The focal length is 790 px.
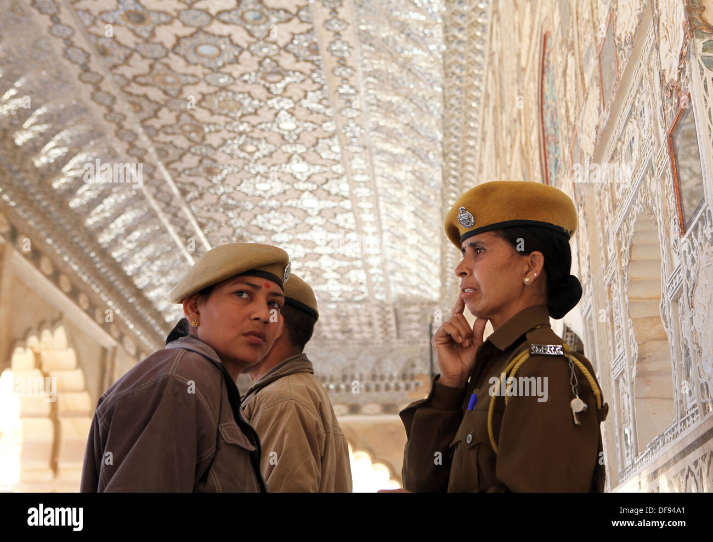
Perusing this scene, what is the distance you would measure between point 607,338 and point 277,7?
18.4ft

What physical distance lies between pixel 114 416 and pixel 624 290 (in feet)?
5.60

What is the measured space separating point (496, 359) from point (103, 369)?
413 inches

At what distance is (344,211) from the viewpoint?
1082 cm

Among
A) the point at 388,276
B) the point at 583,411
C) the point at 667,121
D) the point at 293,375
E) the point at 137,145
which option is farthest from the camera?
the point at 388,276

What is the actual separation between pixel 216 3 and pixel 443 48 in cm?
226

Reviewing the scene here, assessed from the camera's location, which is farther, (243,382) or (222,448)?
(243,382)

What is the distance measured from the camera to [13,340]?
28.7 ft

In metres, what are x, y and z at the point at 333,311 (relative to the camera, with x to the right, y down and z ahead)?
(-0.39, 0.70, 13.52)

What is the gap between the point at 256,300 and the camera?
191cm

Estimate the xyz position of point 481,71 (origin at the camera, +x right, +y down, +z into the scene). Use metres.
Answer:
(1.24, -1.99, 7.84)

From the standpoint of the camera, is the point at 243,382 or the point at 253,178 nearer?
the point at 253,178

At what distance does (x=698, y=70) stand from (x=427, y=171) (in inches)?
328

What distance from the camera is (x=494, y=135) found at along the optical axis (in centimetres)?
703

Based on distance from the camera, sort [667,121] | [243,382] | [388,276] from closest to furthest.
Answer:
1. [667,121]
2. [388,276]
3. [243,382]

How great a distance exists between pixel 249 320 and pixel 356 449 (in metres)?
13.4

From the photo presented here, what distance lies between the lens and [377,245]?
11.6 metres

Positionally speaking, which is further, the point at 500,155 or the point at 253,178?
the point at 253,178

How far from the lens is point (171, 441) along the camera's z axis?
1451mm

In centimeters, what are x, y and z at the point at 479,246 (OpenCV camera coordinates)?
(27, -5, 171)

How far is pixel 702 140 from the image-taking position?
5.29ft

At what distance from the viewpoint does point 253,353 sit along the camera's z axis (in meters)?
1.84

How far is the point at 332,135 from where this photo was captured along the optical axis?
9.27 meters
